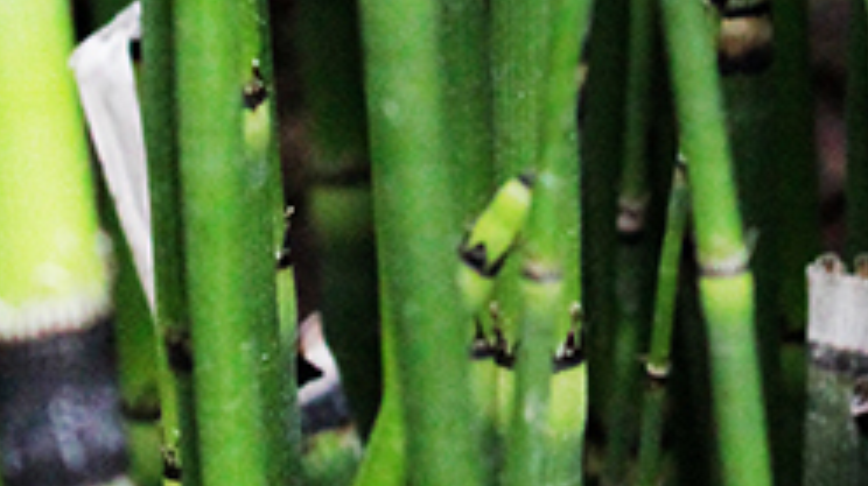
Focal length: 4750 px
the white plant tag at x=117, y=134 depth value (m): 0.71
